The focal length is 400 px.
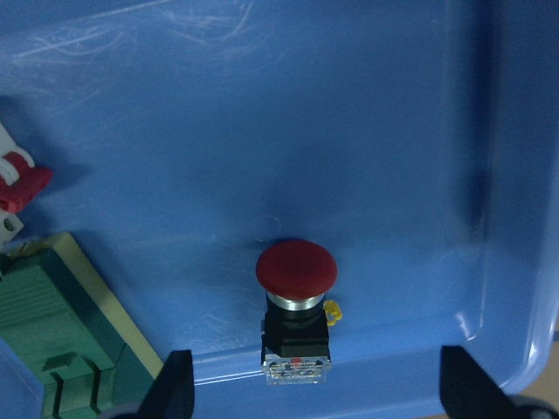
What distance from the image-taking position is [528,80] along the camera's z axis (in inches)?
6.28

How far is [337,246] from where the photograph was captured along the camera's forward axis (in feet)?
0.702

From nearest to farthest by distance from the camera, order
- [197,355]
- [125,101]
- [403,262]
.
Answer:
[125,101], [403,262], [197,355]

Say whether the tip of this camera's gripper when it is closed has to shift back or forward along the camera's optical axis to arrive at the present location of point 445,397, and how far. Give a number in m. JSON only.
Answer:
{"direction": "back", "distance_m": 0.020}

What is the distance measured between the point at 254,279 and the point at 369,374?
9.8cm

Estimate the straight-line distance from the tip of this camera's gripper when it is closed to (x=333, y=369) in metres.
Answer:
0.106

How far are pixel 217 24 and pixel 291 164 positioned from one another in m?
0.067

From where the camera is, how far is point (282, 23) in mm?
160

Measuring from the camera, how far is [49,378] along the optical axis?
0.677 feet

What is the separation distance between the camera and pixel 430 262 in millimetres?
220

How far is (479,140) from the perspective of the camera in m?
0.186

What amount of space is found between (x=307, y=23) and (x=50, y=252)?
5.95 inches

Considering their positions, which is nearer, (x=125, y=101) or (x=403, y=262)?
(x=125, y=101)

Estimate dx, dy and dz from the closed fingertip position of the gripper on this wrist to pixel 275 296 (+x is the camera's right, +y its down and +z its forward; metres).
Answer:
(-0.015, -0.018, 0.027)

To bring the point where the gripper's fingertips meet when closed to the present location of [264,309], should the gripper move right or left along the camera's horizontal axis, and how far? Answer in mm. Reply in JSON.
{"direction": "left", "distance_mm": 23}

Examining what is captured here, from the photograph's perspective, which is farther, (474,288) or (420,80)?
(474,288)

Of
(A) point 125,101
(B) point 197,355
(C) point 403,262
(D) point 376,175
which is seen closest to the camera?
(A) point 125,101

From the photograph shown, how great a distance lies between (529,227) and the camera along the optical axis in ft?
0.605

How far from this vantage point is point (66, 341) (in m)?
0.197

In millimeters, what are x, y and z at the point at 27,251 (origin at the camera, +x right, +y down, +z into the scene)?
(-121, 19, 193)

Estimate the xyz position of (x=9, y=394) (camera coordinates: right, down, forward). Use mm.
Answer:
(-166, 112, 245)

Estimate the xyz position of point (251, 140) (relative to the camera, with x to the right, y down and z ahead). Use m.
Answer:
(-0.014, -0.032, 0.183)

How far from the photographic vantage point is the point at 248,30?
16.1 cm

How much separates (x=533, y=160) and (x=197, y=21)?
149mm

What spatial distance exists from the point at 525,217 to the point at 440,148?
0.050 m

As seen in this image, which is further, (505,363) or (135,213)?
(505,363)

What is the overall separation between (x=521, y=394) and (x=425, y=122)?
0.218 metres
